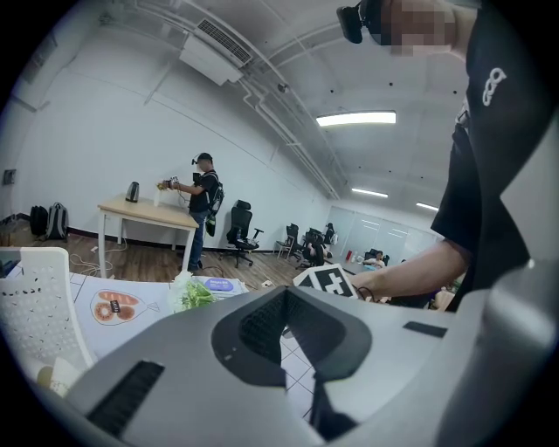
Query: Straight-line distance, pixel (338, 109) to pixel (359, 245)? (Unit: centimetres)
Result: Roughly 456.8 centimetres in a straight line.
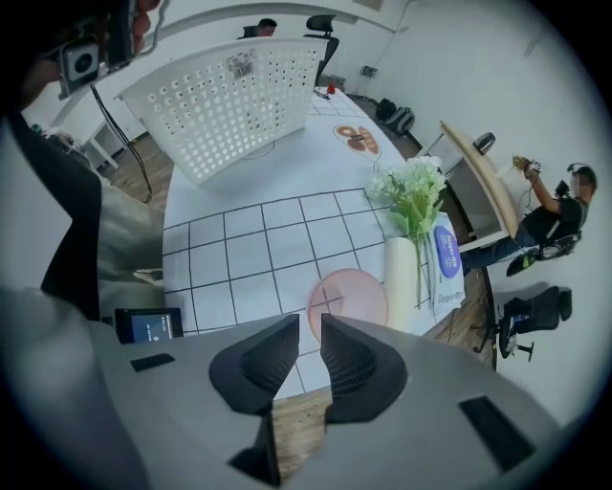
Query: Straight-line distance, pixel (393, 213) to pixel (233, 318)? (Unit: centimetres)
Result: Roughly 31.2 centimetres in a straight line.
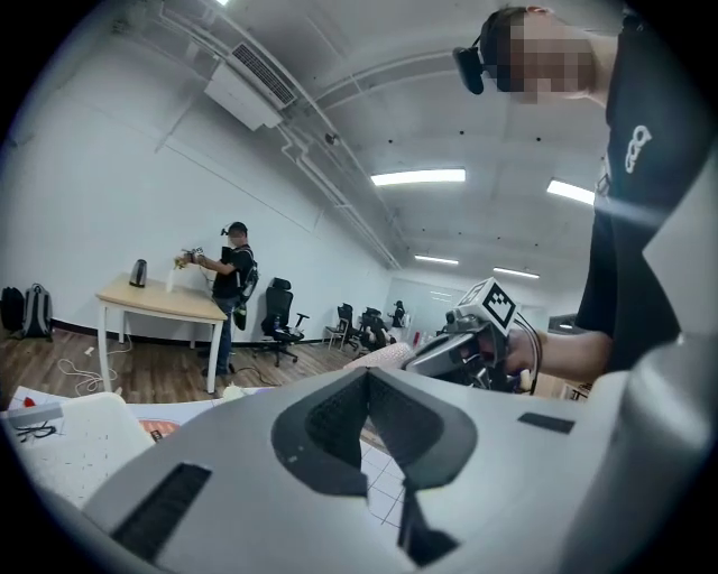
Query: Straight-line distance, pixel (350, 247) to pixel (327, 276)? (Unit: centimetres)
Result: Roughly 102.6 centimetres in a straight line.
